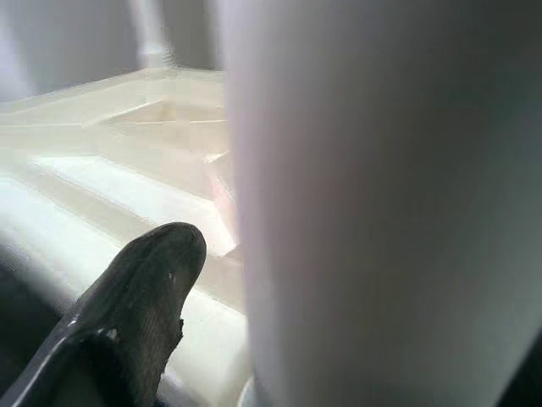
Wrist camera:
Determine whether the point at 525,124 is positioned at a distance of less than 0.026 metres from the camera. No
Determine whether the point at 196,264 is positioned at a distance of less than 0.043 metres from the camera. No
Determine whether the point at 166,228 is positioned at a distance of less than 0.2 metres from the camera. Yes
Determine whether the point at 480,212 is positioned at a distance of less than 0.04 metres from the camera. No
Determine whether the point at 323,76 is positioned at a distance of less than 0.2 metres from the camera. Yes
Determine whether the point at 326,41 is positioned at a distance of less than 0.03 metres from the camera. No
